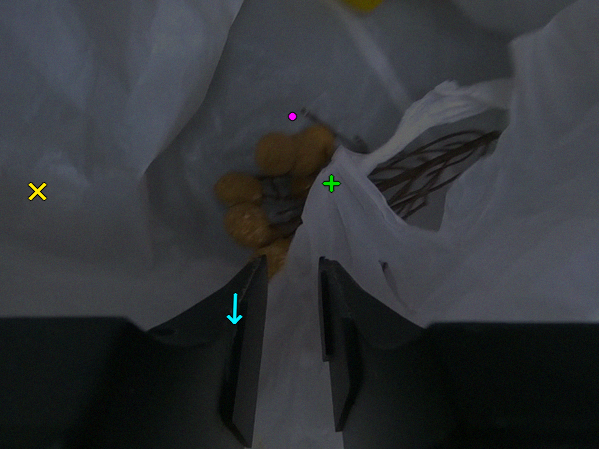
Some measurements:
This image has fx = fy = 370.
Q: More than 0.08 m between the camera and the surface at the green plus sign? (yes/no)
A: Yes.
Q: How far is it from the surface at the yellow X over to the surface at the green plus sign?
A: Around 0.155 m.
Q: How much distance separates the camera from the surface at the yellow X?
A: Around 0.191 m.
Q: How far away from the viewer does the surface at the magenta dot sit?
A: Around 0.221 m.
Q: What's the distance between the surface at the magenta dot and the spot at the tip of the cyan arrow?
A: Around 0.163 m.
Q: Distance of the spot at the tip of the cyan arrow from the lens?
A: Around 0.083 m.
